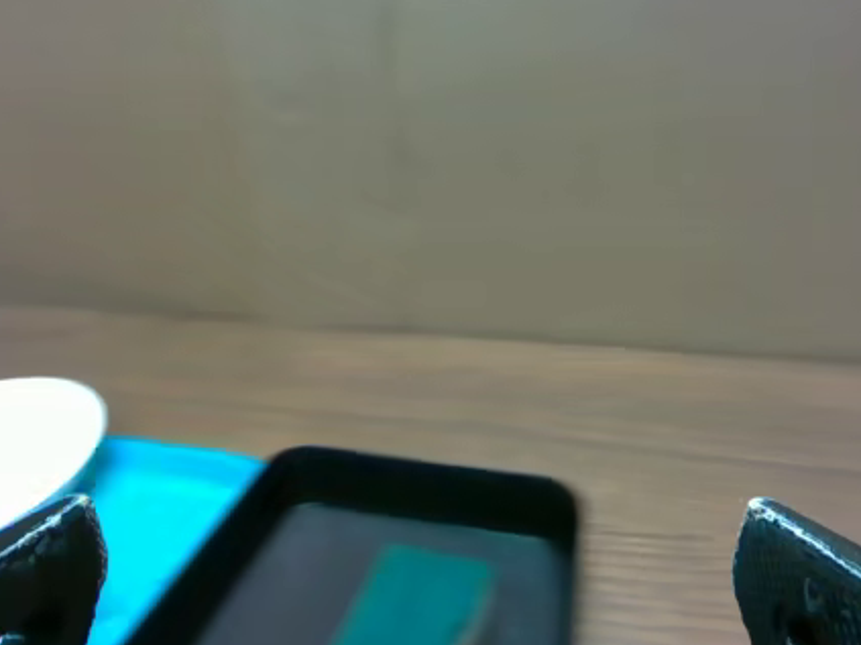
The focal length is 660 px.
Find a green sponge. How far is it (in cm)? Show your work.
Location: (418, 609)
Edge pixels: (353, 602), (489, 602)
Span in pixels = 489 - 353 = 136 px
Physical span ~ 6.3 cm
Depth = focal length * physical span / span in pixels = 660 * 6.3 / 136 = 30.6 cm
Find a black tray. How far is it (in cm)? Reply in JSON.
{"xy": [261, 595], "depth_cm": 34.8}
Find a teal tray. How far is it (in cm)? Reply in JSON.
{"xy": [165, 487], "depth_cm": 43.6}
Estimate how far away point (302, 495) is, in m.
0.41
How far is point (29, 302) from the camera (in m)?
0.81
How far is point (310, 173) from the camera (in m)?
0.63
